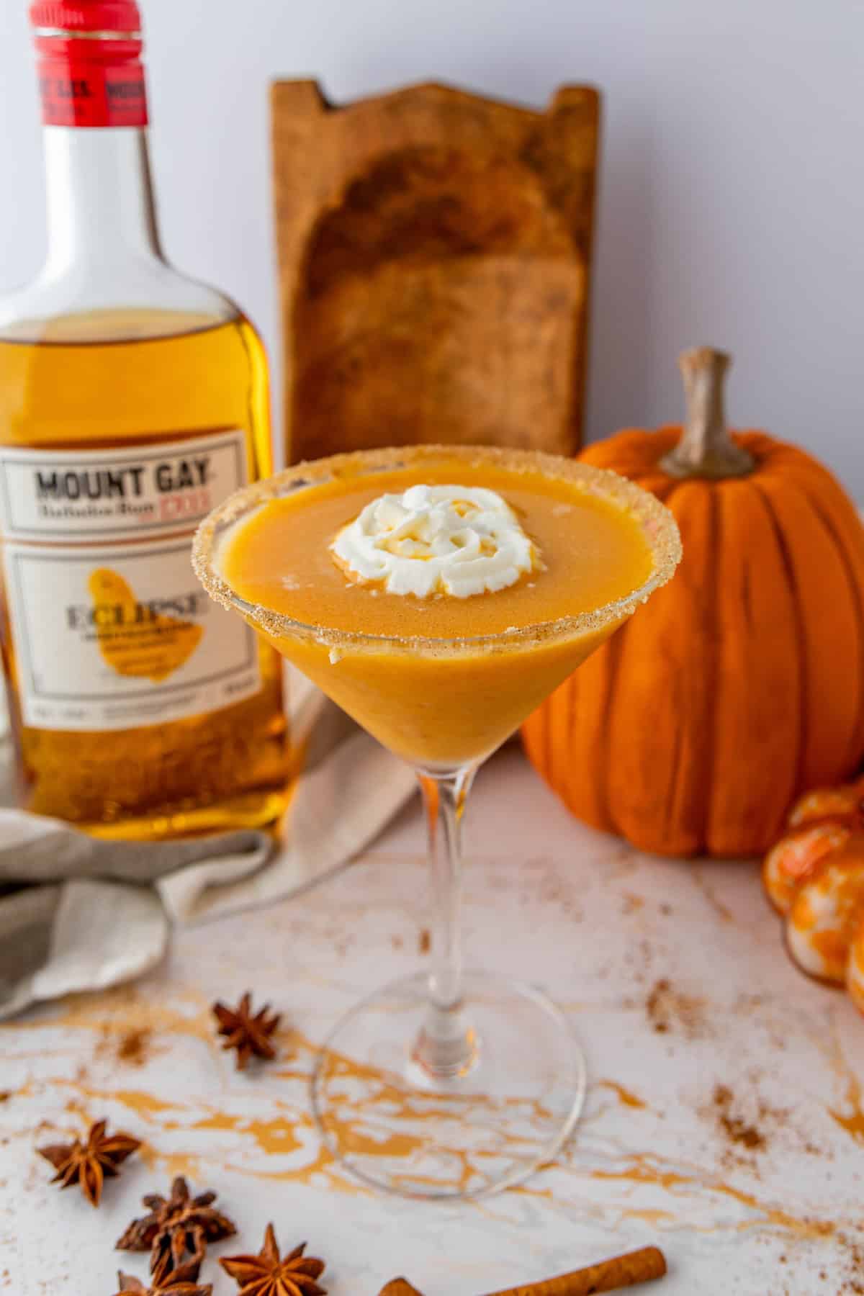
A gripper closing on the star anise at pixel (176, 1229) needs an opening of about 24 mm.
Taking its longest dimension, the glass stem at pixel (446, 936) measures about 78 mm.
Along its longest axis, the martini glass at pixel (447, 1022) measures 181 mm.
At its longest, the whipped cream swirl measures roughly 44 mm.
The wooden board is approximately 116 mm in width.
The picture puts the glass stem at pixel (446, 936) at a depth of 480 mm.
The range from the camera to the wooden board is 626 mm.
